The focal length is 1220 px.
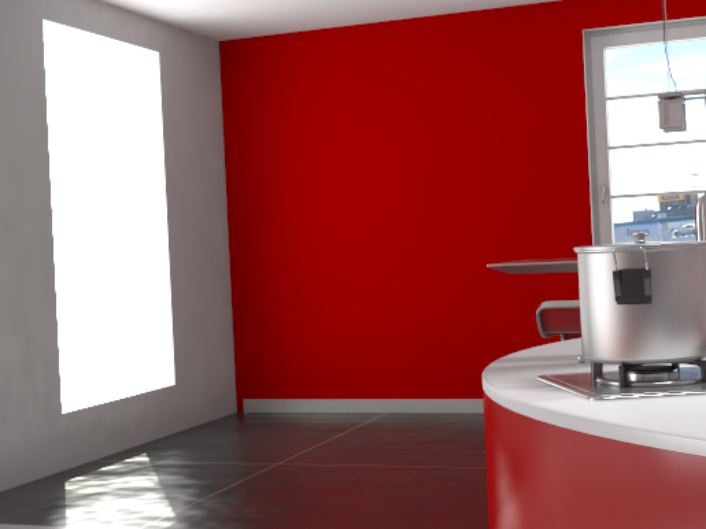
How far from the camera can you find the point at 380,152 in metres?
8.10

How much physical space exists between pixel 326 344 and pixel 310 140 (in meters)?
1.39

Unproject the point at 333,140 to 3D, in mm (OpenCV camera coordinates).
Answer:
(-131, -838, 8206)

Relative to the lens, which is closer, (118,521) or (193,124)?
(118,521)

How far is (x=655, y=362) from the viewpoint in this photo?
5.55 ft

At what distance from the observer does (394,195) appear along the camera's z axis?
26.5 feet

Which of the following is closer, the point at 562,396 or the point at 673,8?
the point at 562,396

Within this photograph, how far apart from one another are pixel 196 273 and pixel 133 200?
659 millimetres

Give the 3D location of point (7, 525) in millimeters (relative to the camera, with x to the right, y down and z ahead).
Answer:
(-1463, 1106, 5103)

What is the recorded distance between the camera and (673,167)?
7.61 m

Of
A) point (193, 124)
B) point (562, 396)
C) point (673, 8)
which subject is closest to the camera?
point (562, 396)

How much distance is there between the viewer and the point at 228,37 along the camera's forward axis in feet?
27.4

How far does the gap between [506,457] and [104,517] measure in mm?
3760

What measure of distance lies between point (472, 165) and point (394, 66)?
85cm

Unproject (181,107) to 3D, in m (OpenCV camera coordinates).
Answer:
(-1.12, -1.02, 7.88)

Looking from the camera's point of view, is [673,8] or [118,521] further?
[673,8]

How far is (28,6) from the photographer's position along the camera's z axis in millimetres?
6259

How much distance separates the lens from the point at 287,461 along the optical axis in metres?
6.40

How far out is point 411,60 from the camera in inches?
315

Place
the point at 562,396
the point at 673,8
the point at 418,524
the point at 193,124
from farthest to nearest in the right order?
the point at 193,124 > the point at 673,8 > the point at 418,524 > the point at 562,396

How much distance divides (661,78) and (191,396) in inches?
141

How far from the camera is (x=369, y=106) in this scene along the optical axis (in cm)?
811

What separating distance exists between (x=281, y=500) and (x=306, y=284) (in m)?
3.05
